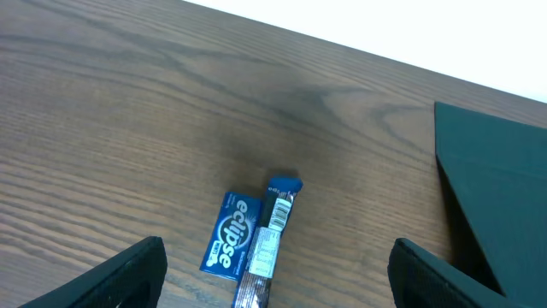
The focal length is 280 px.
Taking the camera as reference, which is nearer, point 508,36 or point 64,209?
point 64,209

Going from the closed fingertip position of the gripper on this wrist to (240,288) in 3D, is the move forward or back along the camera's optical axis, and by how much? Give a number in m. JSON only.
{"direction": "forward", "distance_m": 0.146}

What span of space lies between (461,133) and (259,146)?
10.50 inches

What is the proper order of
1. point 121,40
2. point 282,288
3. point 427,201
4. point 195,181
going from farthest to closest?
point 121,40 → point 427,201 → point 195,181 → point 282,288

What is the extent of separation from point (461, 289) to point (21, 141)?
386 millimetres

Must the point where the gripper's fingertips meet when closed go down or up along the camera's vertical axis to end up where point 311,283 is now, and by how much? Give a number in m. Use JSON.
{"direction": "down", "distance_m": 0.093}

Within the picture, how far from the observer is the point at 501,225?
0.307m

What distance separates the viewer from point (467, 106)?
379mm

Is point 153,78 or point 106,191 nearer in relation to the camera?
point 106,191

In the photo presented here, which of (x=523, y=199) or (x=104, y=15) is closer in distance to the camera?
(x=523, y=199)

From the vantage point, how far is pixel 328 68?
0.374 m

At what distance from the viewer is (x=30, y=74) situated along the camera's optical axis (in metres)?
0.319

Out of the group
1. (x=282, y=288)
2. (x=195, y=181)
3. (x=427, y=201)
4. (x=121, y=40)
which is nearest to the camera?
(x=282, y=288)

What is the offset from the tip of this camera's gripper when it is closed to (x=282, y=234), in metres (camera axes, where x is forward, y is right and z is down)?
(0.170, 0.007, 0.043)

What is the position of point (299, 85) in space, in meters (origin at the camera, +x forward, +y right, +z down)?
(0.358, 0.030, -0.088)

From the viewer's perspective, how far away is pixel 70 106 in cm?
31.0

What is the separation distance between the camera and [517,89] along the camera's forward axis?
15.62 inches

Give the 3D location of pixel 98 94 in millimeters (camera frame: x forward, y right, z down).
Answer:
(320, -206, -70)

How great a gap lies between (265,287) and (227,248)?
0.048 metres

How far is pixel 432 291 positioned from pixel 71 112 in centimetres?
36.7

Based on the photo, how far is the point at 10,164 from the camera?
0.914 ft

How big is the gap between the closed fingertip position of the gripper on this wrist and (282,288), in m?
0.197

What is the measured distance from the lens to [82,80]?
0.324 m

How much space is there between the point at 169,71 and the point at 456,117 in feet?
1.244

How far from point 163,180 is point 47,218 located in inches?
4.39

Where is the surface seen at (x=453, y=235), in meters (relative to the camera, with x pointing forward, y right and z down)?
(0.308, 0.199, 0.091)

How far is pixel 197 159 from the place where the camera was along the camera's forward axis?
1.000ft
